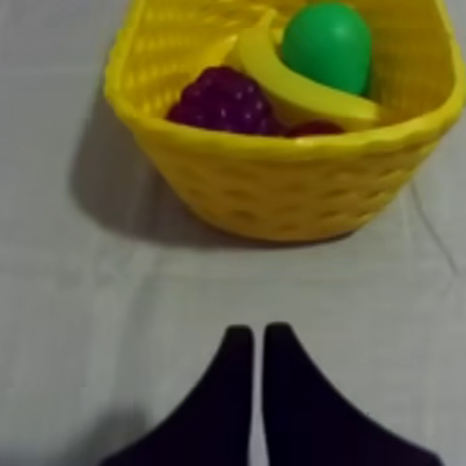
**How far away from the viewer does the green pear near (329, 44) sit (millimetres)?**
367 millimetres, roughly.

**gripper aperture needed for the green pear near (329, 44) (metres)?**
roughly 0.065 metres

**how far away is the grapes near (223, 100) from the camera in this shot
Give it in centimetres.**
Looks like 32.2 centimetres.

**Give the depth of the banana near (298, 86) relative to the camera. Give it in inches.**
14.2 inches.

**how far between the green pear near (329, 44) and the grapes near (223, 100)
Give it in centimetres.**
Best guess: 9.8 centimetres.

